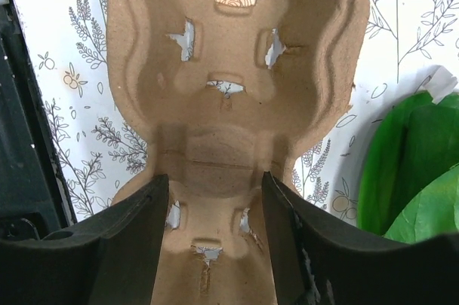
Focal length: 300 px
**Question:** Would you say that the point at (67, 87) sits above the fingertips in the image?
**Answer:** Yes.

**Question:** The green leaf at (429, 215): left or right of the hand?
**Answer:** Easy: right.

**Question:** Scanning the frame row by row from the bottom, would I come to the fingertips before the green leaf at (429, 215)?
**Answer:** No.

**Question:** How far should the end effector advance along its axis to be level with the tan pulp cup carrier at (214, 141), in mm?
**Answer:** 10 mm from the fingertips.

